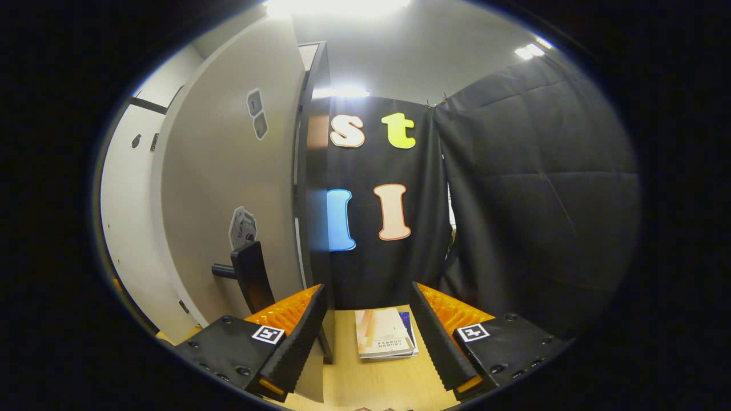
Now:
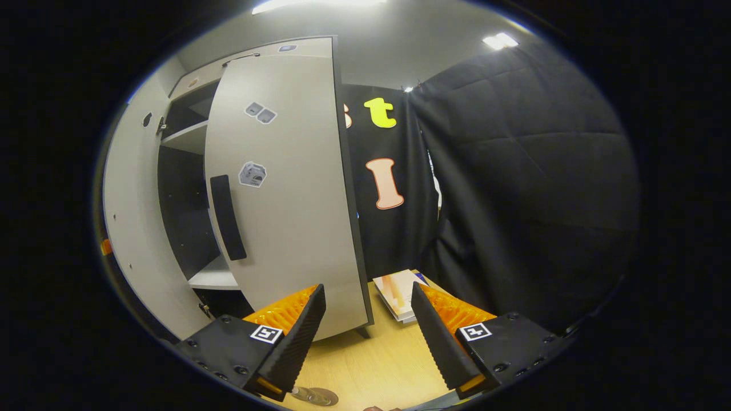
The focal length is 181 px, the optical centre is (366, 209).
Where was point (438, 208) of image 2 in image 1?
[450, 244]
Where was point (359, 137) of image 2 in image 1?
[371, 158]
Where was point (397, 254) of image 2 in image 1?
[394, 290]
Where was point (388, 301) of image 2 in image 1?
[358, 337]
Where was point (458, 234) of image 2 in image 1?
[464, 274]
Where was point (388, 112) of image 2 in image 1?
[408, 130]
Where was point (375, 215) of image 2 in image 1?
[375, 246]
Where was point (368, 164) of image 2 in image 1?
[376, 189]
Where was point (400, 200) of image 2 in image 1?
[406, 231]
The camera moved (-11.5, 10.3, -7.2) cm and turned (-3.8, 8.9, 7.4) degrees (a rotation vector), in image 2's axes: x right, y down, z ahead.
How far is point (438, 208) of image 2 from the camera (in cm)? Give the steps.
Match in image 1: (450, 244)
Lens distortion: too large to triangulate
Depth by eye: about 108.3 cm
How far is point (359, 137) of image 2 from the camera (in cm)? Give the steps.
Match in image 1: (371, 158)
Lens distortion: too large to triangulate
Depth by eye: about 91.7 cm
